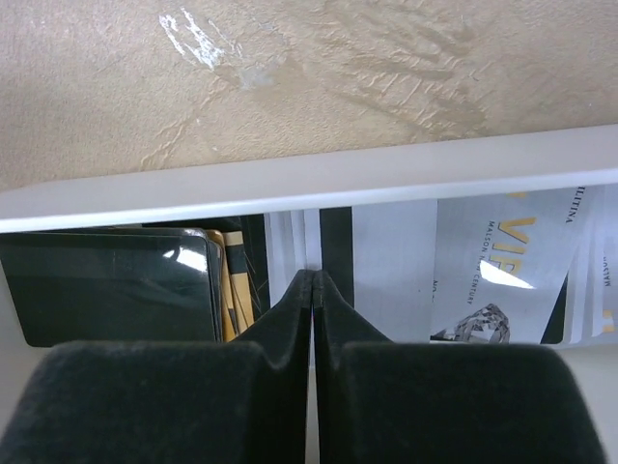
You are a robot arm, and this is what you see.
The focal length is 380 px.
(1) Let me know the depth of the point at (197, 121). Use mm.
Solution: ~150 mm
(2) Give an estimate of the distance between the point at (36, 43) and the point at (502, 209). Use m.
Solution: ~0.187 m
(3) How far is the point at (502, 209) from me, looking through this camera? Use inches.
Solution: ~5.8 in
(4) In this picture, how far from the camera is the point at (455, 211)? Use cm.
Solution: ~15.0 cm
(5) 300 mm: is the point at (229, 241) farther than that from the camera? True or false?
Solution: False
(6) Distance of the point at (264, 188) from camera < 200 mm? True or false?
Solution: True
